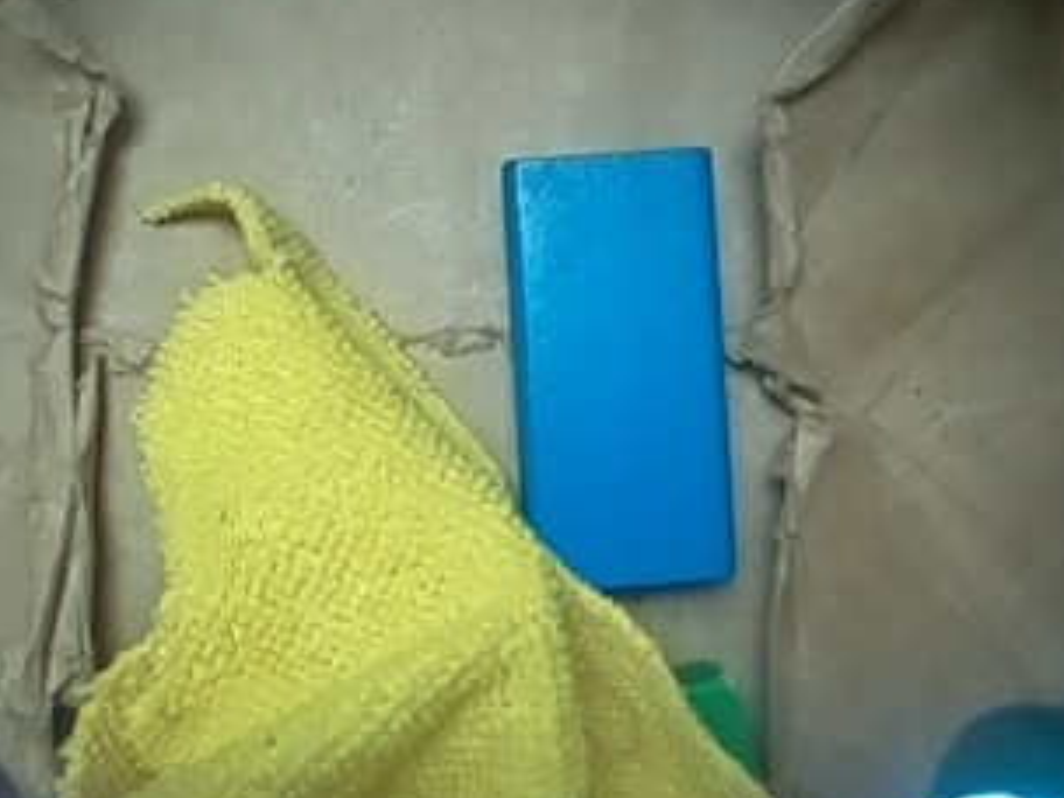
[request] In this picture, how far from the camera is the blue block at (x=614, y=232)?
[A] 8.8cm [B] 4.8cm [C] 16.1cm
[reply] [C] 16.1cm
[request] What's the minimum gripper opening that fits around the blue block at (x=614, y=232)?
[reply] 2.9cm
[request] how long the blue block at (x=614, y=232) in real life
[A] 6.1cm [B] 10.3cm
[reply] [A] 6.1cm
